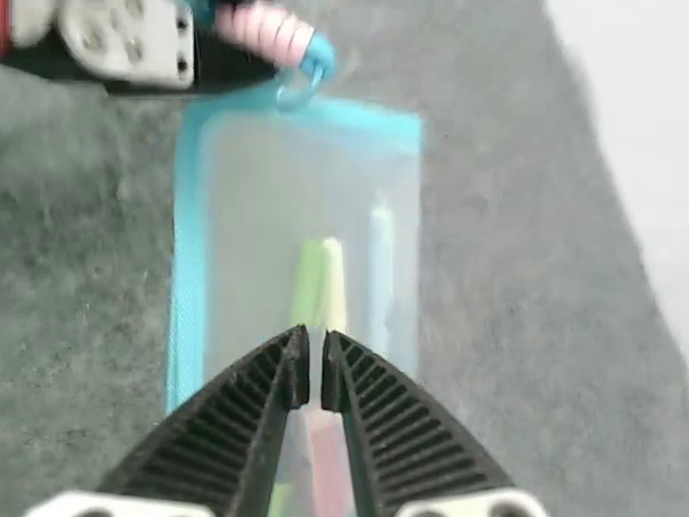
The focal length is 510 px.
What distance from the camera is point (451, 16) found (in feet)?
1.285

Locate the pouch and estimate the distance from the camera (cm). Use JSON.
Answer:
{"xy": [302, 207], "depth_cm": 27.9}

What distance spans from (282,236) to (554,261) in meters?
0.234

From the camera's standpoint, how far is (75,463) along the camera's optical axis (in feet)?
0.725

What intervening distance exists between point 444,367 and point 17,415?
22.8 centimetres

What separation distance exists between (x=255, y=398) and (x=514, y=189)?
1.079 ft

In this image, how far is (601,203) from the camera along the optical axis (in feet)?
1.438

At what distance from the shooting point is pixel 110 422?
9.06 inches

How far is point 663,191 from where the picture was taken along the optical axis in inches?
16.97

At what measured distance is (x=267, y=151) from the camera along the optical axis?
10.83 inches

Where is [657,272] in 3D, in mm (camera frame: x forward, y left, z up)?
(432, -268, -12)

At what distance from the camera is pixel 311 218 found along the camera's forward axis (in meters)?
0.281

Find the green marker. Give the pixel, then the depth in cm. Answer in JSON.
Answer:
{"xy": [313, 280], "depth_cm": 27.2}

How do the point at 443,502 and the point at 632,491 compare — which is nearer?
the point at 443,502

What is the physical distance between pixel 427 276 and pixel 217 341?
0.147m

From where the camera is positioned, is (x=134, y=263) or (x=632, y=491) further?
(x=632, y=491)

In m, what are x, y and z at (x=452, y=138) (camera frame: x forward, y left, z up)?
(0.368, -0.078, 0.087)

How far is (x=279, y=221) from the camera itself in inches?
10.68

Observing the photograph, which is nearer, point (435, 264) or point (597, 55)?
point (435, 264)
